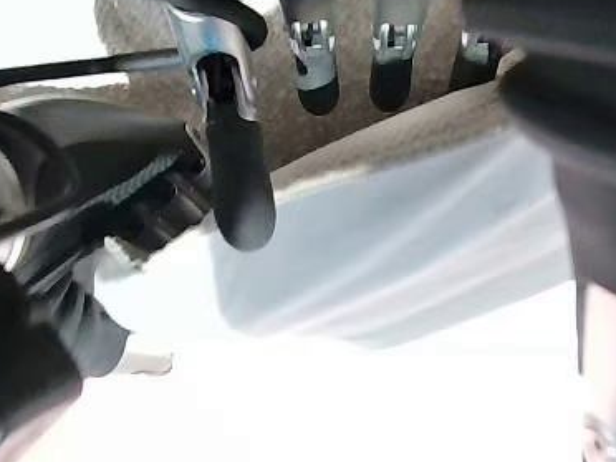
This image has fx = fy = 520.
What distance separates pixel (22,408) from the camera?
8.9 cm
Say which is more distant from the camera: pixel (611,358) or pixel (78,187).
pixel (78,187)
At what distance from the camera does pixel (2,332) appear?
9.3 cm
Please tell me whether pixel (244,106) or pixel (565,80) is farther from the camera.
pixel (244,106)
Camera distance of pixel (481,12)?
6.4 cm
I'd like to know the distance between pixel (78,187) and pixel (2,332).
6.4 cm
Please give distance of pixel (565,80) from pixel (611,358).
4.4 cm
